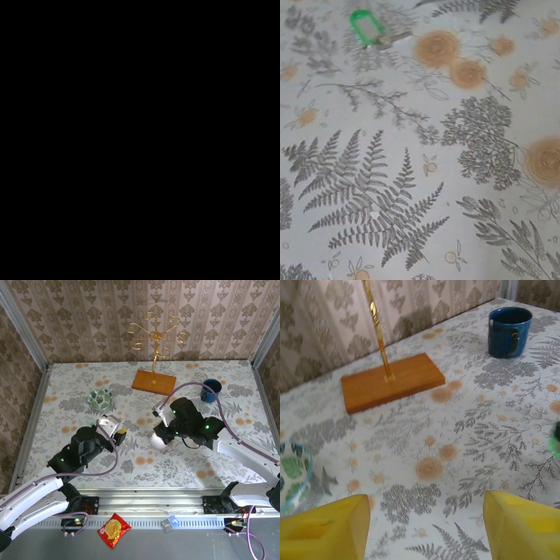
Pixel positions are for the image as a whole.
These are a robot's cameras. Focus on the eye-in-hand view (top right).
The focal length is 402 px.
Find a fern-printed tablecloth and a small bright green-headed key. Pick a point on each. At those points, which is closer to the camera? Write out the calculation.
Fern-printed tablecloth: pixel (389, 190), depth ≈ 31.6 cm
Small bright green-headed key: pixel (367, 26), depth ≈ 37.9 cm
Comparison: 31.6 < 37.9
Answer: fern-printed tablecloth
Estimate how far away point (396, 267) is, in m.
0.293
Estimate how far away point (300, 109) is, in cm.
36.2
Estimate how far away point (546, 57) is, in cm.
33.2
